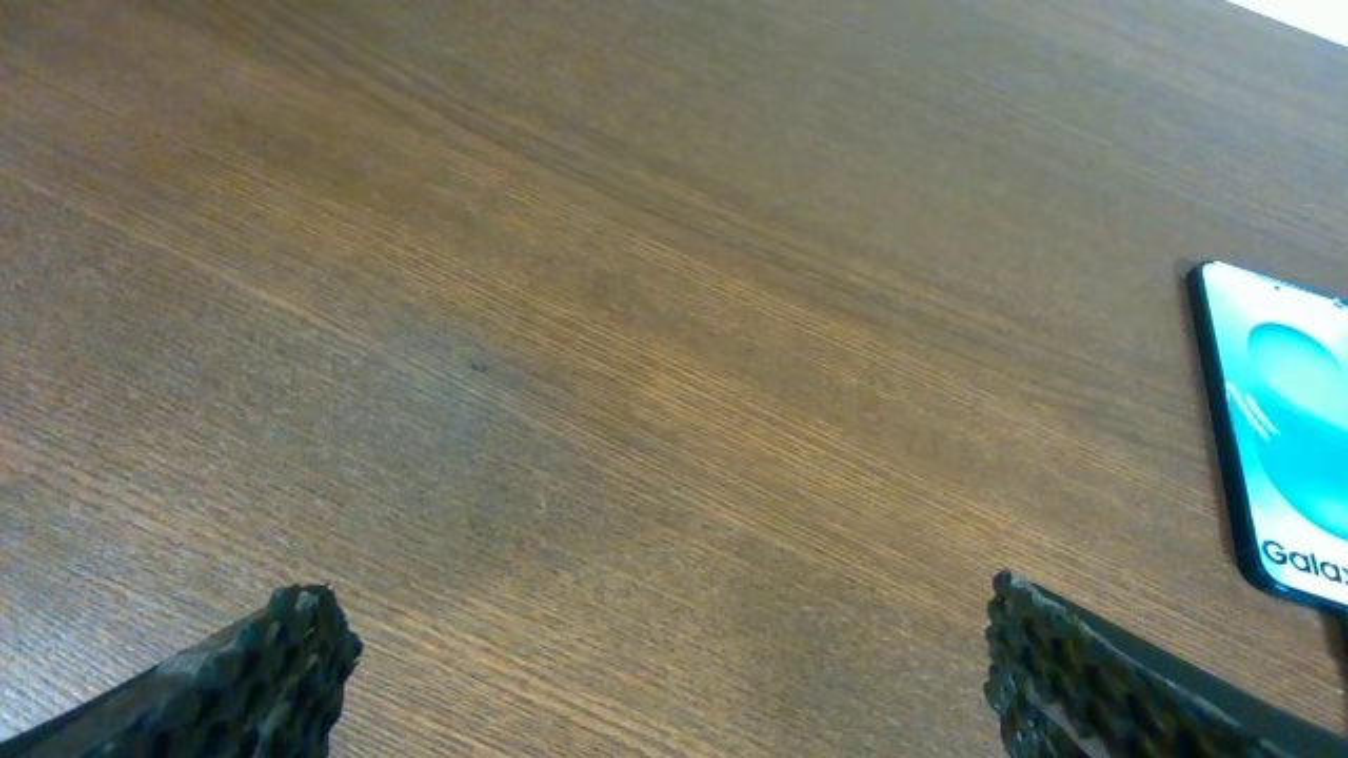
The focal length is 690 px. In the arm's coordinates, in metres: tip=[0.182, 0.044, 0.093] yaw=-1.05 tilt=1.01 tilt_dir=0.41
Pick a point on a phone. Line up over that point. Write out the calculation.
Phone: at (1271, 325)
Where the gripper would land: (605, 703)
Offset right in the picture ≈ 0.279 m
Offset up in the picture ≈ 0.155 m
Picture right, in the arm's axes = (cos(yaw), sin(yaw)) = (cos(-1.05), sin(-1.05)) = (0.498, -0.867)
Picture up, in the arm's axes = (-sin(yaw), cos(yaw)) = (0.867, 0.498)
Move = offset right × picture right + offset up × picture up = 0.279 × (0.498, -0.867) + 0.155 × (0.867, 0.498) = (0.273, -0.165) m
New position = tip + move = (0.182, 0.044) + (0.273, -0.165) = (0.455, -0.121) m
Distance to move = √(0.273² + (-0.165)²) = 0.319 m
Lined up already (within 0.02 m)? 0.319 ≥ 0.02, so no
